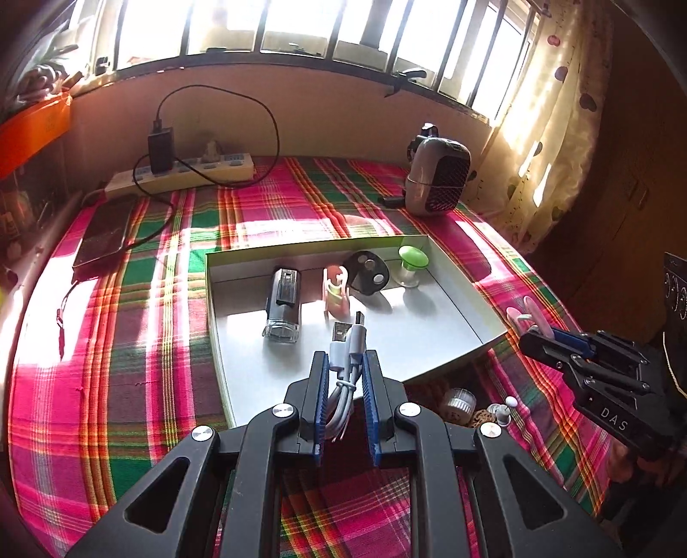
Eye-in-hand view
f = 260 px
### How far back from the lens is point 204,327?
About 19.3 centimetres from the camera.

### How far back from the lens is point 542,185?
About 59.7 centimetres from the camera.

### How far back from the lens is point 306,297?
About 23.7 centimetres from the camera.

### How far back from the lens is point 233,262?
About 21.8 centimetres from the camera.

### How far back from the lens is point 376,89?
About 43.8 centimetres from the camera.

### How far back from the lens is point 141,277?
About 20.7 centimetres from the camera.

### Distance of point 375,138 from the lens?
53.5 centimetres from the camera.

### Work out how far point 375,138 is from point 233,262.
Somewhere around 48.6 centimetres.

